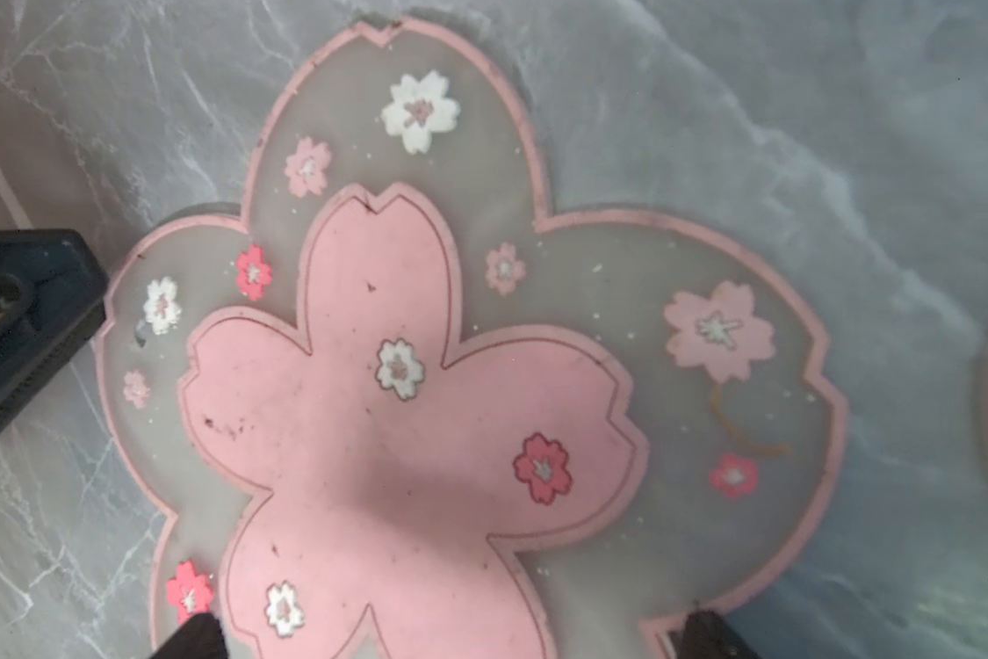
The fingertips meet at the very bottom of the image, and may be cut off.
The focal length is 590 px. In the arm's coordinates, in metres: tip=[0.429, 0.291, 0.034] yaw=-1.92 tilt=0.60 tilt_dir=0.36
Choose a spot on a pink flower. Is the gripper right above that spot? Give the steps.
Pink flower: pixel (718, 337)
Spot straight below the gripper: (482, 590)
Offset right in the image ≈ 0.040 m
Offset up in the image ≈ 0.045 m
Image right, in the arm's axes = (cos(yaw), sin(yaw)) = (cos(-1.92), sin(-1.92)) = (-0.342, -0.940)
Image up, in the arm's axes = (-sin(yaw), cos(yaw)) = (0.940, -0.342)
Move = offset right × image right + offset up × image up = 0.040 × (-0.342, -0.940) + 0.045 × (0.940, -0.342) = (0.029, -0.053) m
Goal = tip + move = (0.429, 0.291) + (0.029, -0.053) = (0.458, 0.238) m
Length of the move = √(0.029² + (-0.053)²) = 0.060 m
Lined up (within 0.02 m)? 0.060 ≥ 0.02, so no
